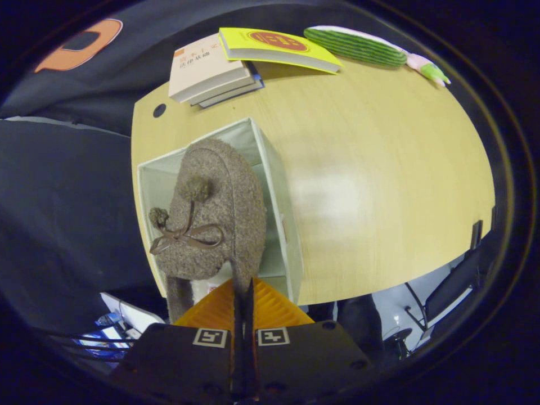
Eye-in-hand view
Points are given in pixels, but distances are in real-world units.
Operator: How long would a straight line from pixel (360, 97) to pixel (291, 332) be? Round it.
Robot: 47 centimeters
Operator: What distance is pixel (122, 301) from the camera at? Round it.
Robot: 46 centimeters
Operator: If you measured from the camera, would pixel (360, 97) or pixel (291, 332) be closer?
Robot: pixel (291, 332)
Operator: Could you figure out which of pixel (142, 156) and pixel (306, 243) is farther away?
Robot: pixel (142, 156)
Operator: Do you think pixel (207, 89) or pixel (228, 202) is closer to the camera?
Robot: pixel (228, 202)
